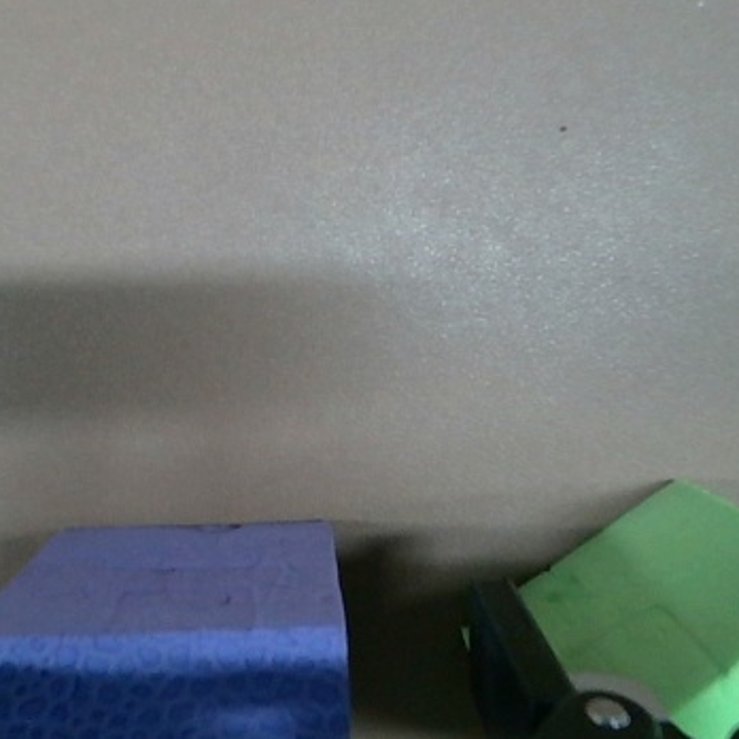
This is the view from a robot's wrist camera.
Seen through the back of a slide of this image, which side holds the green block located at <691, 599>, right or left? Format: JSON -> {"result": "left"}
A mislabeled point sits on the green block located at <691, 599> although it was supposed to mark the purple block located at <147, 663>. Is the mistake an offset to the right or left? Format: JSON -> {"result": "right"}
